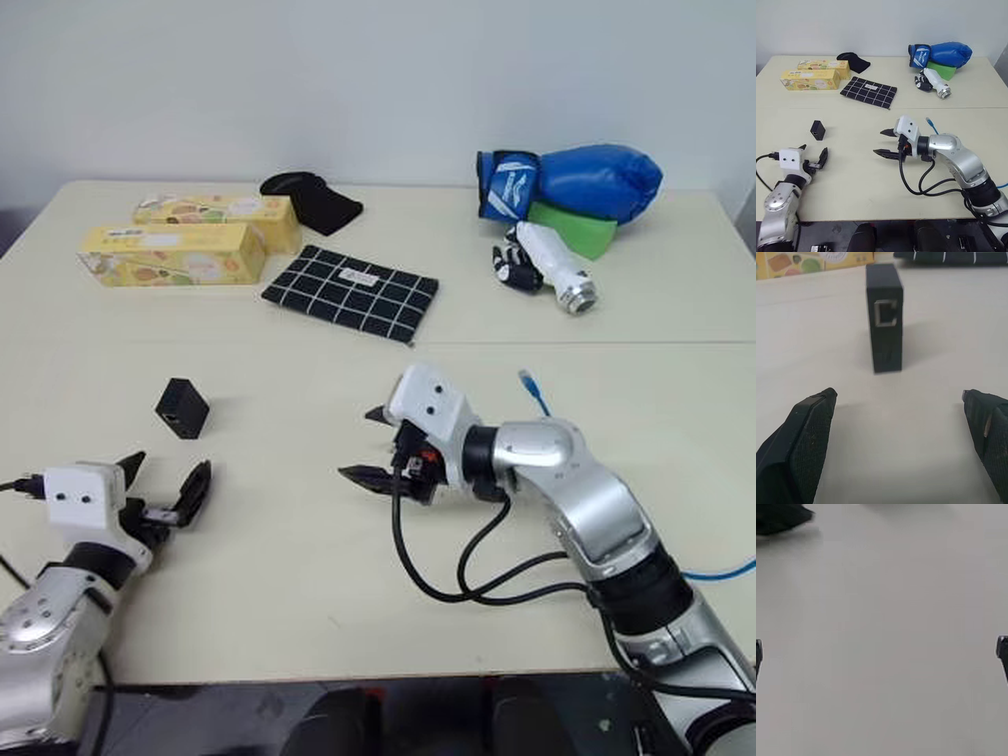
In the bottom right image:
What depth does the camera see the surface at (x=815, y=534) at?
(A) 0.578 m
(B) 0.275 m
B
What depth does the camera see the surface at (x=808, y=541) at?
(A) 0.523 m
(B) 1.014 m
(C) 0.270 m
C
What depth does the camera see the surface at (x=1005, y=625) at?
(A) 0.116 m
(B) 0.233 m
B
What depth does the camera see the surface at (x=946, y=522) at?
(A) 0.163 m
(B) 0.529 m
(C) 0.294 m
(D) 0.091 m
C
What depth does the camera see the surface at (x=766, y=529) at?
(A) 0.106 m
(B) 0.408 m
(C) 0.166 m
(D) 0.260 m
D
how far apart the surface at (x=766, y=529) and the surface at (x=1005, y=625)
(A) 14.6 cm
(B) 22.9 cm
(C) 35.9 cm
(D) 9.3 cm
A
